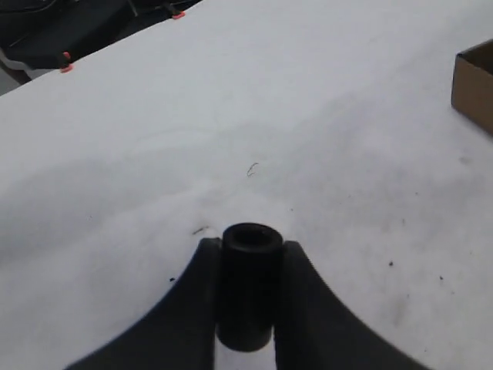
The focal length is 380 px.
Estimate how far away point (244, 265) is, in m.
0.103
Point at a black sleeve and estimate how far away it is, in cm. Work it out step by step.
Position in the image: (248, 297)
Endpoints: (243, 351), (255, 222)
Apparent size = √((255 − 243)² + (351 − 222)²) = 130 px
Actual size ≈ 3.8 cm
Distance = focal length × actual size / apparent size = 380 × 3.8 / 130 = 11.1 cm
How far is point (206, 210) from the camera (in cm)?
31.3
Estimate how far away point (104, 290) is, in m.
0.280
